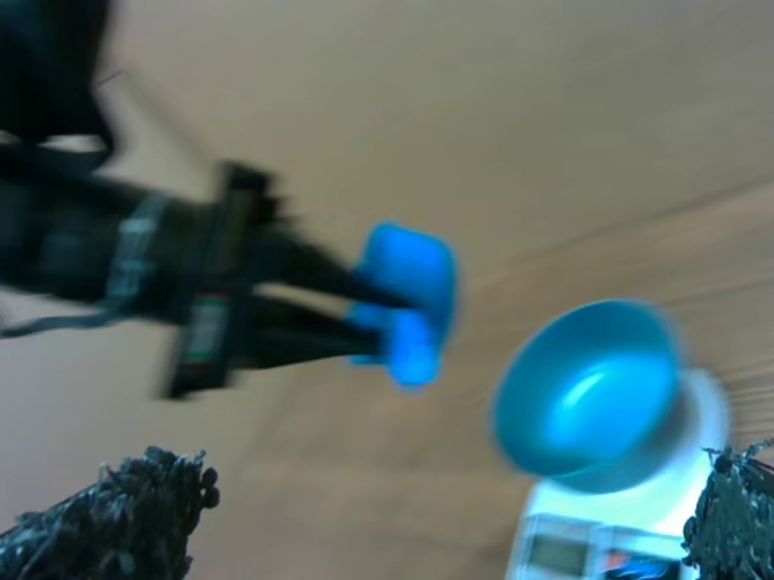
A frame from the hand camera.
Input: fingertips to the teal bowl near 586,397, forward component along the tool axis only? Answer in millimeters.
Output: 330 millimeters along the approach axis.
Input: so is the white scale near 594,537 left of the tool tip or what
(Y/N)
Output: N.
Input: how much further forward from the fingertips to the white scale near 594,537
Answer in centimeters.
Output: I'd say 21.6 centimeters.
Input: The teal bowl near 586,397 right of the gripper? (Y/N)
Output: Y.
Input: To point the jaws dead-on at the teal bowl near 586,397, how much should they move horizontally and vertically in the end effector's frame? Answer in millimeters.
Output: Go 120 millimeters to the right and 224 millimeters down.
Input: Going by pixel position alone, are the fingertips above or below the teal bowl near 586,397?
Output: In the frame, the fingertips are below the teal bowl near 586,397.
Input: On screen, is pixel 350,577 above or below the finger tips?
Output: Pixel 350,577 appears below the finger tips in the frame.
